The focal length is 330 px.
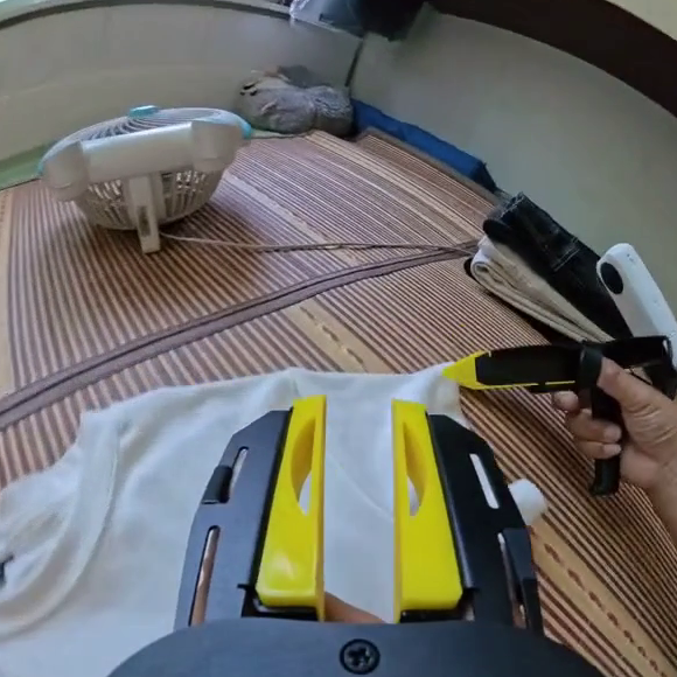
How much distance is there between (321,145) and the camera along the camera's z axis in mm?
1138

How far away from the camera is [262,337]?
374mm

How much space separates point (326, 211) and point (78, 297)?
49.3 cm

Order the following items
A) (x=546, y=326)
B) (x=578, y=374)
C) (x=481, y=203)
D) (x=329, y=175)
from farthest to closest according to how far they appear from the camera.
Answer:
(x=481, y=203), (x=329, y=175), (x=546, y=326), (x=578, y=374)

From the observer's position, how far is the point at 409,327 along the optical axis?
0.454m

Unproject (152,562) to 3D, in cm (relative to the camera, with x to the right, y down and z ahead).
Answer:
(-13.5, 14.9, 17.4)

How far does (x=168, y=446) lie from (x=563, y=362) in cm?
35.9

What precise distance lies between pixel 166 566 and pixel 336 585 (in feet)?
0.416

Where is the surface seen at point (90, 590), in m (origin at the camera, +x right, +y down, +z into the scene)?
(-0.177, 0.161, 0.143)

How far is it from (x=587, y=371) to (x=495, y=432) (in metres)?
0.145

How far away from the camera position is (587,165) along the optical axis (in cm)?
103.5

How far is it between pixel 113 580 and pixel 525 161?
5.526 feet

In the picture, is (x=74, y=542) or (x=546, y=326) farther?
(x=546, y=326)

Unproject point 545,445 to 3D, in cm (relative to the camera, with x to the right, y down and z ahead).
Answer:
(27.2, 12.9, 36.4)

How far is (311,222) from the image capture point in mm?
630

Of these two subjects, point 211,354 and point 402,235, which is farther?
point 402,235

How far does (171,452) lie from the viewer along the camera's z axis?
23.3 cm

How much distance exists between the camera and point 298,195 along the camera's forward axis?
72.3 centimetres

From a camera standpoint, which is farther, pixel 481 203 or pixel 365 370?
pixel 481 203

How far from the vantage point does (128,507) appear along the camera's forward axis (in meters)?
0.193

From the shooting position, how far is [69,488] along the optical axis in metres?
0.181

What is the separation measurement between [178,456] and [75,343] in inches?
8.06

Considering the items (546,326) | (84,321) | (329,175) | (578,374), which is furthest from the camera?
(329,175)
